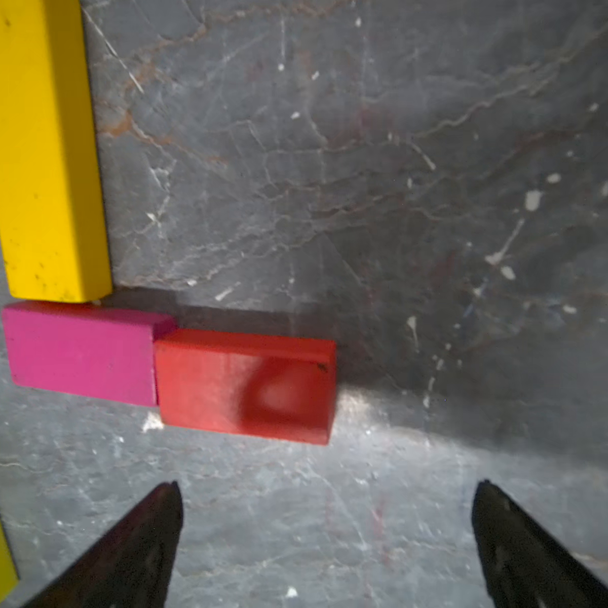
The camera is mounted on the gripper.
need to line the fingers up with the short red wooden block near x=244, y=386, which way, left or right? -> left
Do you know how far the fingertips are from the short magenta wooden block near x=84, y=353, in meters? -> 0.097
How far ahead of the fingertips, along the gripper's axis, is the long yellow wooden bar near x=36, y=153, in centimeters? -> 4.9
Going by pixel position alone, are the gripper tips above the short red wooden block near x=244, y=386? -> no
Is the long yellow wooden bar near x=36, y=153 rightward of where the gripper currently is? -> no
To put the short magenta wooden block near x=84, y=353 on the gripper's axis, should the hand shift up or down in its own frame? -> up
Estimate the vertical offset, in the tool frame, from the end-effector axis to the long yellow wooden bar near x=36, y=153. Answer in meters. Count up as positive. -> 0.080
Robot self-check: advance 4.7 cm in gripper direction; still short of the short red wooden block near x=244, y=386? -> no
